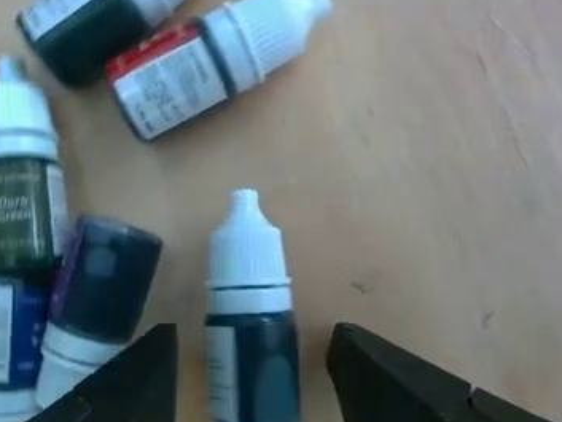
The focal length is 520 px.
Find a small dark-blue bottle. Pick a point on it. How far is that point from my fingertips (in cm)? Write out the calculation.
Where the fingertips would meet: pixel (269, 353), depth ≈ 10.9 cm
Small dark-blue bottle: pixel (250, 320), depth ≈ 9.2 cm
Forward = object depth − fingertip depth = 9.2 − 10.9 = -1.7 cm
Right of the fingertips ≈ -0.5 cm
Down from the fingertips ≈ -0.9 cm
Straight-line distance = √(forward² + right² + down²) = √((-1.7)² + (-0.5)² + (-0.9)²) = 2.0 cm
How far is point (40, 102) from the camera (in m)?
0.112
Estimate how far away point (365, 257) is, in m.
0.110
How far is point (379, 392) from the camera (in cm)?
8.4
